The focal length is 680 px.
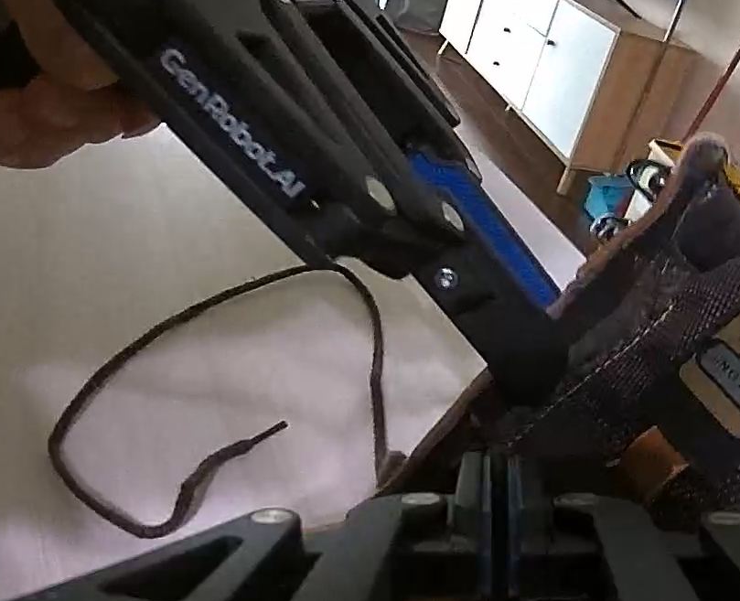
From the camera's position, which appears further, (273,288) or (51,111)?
(273,288)

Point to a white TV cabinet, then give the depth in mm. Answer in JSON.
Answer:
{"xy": [546, 48], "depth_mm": 2094}

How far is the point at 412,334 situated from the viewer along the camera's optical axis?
14.85 inches

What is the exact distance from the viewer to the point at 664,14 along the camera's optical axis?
191.8 centimetres

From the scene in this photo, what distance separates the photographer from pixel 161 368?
12.56 inches

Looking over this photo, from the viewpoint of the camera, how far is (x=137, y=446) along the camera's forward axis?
0.917ft

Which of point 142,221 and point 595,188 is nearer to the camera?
point 142,221

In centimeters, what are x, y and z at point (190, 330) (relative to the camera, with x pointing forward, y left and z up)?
(34.4, 9.3, -1.5)

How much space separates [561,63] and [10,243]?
77.84 inches

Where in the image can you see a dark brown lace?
(198, 484)

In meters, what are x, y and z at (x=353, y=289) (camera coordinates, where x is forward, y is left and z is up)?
(0.401, 0.010, 0.006)

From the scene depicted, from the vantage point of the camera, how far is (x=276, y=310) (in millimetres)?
371

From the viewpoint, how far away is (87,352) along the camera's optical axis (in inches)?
12.44

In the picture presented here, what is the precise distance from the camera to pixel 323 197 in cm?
12.2

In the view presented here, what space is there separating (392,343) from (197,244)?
0.14m

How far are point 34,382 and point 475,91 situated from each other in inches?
103.17

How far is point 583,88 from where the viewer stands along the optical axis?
1.90 meters

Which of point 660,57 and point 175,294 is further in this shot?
point 660,57

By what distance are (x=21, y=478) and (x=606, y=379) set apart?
0.756 ft
